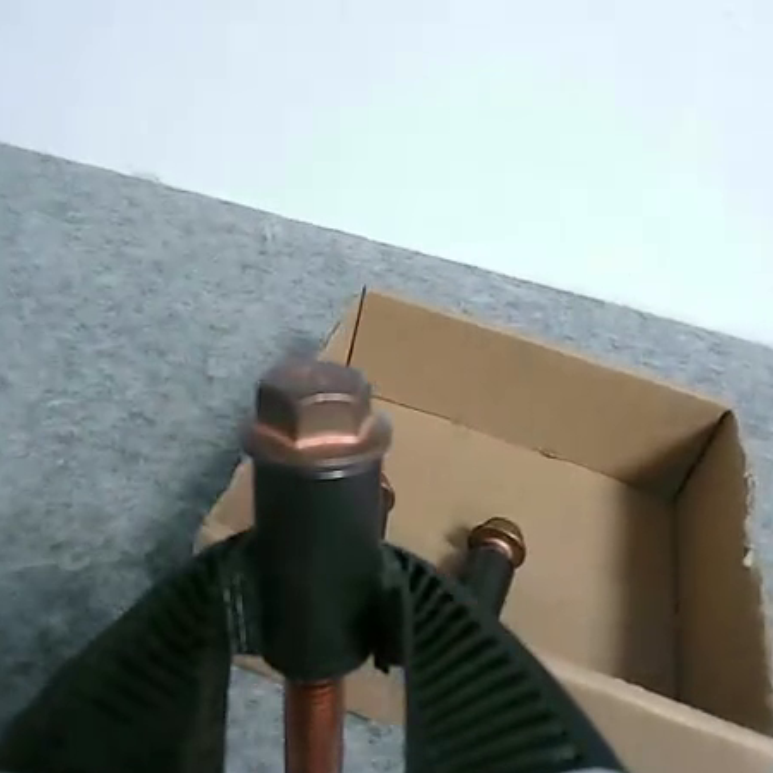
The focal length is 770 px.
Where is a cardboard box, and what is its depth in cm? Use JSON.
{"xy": [617, 468], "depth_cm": 32.2}
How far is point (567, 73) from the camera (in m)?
0.39
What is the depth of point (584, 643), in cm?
25.7
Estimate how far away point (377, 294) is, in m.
0.31
